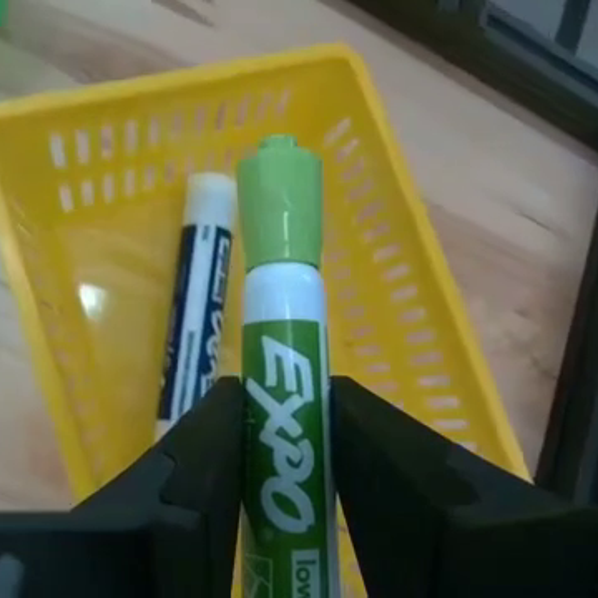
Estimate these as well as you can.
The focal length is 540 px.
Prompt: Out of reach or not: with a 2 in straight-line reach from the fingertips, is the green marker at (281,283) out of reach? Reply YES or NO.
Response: NO

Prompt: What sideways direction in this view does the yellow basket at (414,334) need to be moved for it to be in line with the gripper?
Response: left

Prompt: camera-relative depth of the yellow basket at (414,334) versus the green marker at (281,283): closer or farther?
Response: farther

